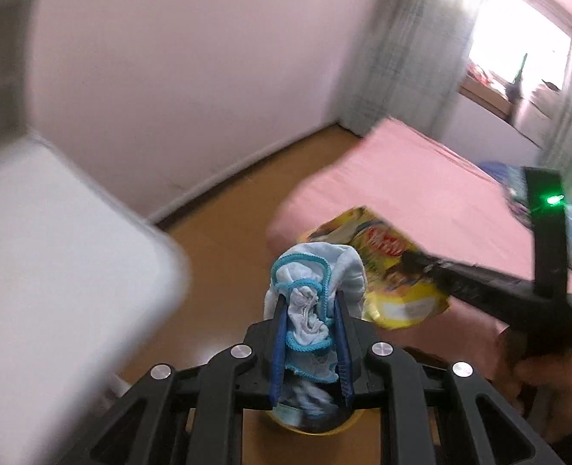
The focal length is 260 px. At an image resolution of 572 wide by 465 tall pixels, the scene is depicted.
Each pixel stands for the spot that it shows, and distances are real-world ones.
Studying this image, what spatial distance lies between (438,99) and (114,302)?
290.1 cm

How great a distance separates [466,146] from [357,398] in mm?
3001

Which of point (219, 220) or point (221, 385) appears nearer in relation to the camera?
point (221, 385)

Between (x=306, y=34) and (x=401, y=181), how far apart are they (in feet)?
3.334

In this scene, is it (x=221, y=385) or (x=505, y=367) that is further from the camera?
(x=505, y=367)

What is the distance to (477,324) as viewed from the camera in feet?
1.676

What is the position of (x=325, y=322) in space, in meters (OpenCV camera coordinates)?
(0.017, 0.039, 0.109)

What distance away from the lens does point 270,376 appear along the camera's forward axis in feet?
0.235

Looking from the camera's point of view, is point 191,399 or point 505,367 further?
point 505,367

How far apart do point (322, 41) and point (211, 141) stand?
41.66 inches

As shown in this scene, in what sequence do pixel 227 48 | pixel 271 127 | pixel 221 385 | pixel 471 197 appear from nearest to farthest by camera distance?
1. pixel 221 385
2. pixel 227 48
3. pixel 471 197
4. pixel 271 127

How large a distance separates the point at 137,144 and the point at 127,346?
0.796 m

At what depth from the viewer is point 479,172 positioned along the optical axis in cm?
164.5

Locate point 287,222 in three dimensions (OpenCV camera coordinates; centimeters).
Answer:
(0.3, -2.4, 65.0)

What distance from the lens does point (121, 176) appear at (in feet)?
2.388

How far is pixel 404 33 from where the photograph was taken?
6.114 feet

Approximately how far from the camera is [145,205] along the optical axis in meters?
0.895

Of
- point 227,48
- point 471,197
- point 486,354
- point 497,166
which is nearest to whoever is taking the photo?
point 486,354

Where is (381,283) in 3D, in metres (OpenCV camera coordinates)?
(0.085, 0.046, 0.221)

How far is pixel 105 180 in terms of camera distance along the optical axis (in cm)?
67.3

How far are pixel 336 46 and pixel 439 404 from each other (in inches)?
84.39

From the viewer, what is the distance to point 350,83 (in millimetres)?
2376

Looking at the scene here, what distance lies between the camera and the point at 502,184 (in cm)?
166.7
